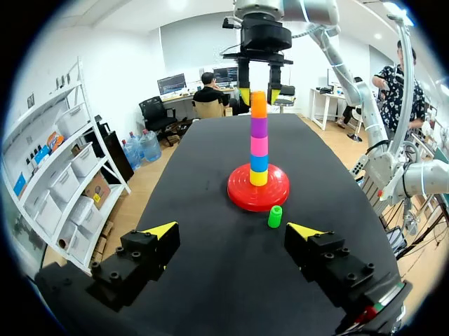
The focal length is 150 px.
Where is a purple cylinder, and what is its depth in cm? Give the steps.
Position in the image: (259, 124)
Opposite edges: (259, 118), (259, 138)
Size in the image = 138 - 118 = 20 px
Physical size ≈ 4.2 cm
Distance from the camera = focal length × physical size / size in the image = 150 × 4.2 / 20 = 31.5 cm
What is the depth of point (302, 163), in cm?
47.8
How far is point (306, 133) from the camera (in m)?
0.67
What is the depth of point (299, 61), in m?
2.26
